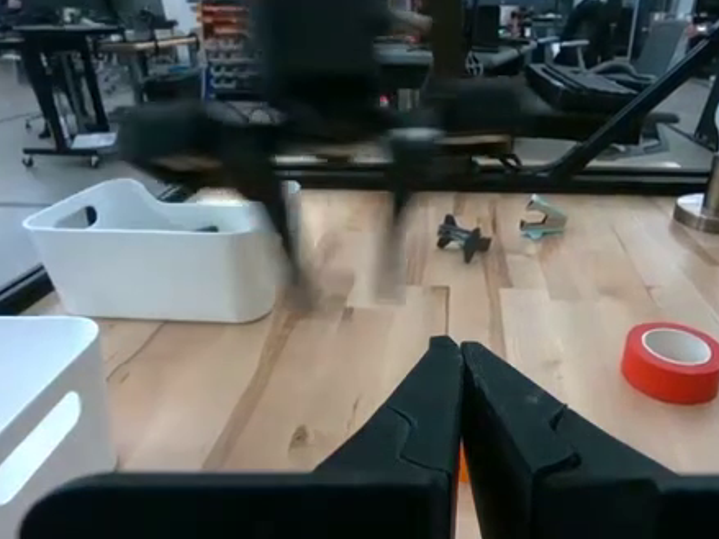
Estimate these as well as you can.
nearest pick (pixel [49, 412], pixel [565, 298]) = pixel [49, 412]
lens-to-pixel [226, 341] distance (inches) = 17.2
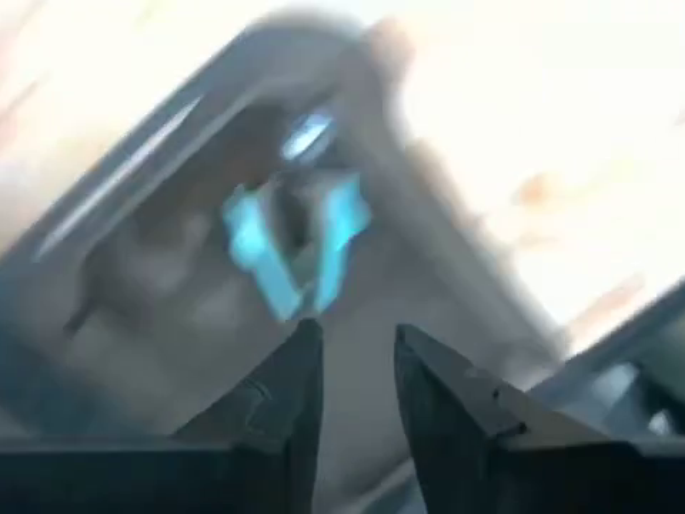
nearest pick (pixel [641, 254], pixel [34, 44]) = pixel [34, 44]
lens-to-pixel [531, 304] distance (inches) = 10.6
